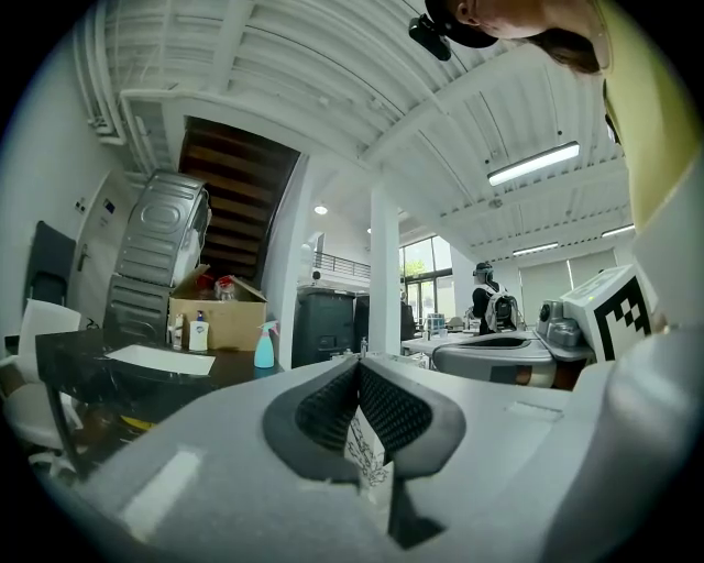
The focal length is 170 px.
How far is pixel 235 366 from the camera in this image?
0.54 meters

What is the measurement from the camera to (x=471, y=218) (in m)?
2.35

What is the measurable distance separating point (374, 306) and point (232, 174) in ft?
7.09

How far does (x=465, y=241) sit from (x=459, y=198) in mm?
1787

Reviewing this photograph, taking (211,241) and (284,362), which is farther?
(211,241)

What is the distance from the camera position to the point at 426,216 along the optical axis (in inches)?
94.32

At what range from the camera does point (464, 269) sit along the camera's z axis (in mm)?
5313

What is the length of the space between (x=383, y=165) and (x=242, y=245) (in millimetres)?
2194

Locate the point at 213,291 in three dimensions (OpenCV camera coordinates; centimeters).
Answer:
(-96.5, 8.5, 93.9)

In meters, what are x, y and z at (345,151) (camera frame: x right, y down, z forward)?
(-0.090, -1.315, 1.451)

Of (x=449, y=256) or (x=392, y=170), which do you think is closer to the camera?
(x=392, y=170)

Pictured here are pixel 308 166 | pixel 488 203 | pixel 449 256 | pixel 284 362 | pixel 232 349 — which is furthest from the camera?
pixel 449 256

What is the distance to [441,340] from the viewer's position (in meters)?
2.00

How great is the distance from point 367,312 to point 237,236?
2.09 meters

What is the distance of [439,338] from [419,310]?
4.61 meters

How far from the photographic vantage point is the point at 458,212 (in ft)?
8.21

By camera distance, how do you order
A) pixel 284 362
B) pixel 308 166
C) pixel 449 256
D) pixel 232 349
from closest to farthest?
1. pixel 232 349
2. pixel 284 362
3. pixel 308 166
4. pixel 449 256

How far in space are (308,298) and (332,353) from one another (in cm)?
54.3

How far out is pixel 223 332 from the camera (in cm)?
72.7

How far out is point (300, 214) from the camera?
1.34 metres

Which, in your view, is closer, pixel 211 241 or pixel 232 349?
pixel 232 349

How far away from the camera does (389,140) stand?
133.6 cm

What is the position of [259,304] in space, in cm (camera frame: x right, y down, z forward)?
(-53.2, 13.7, 84.6)
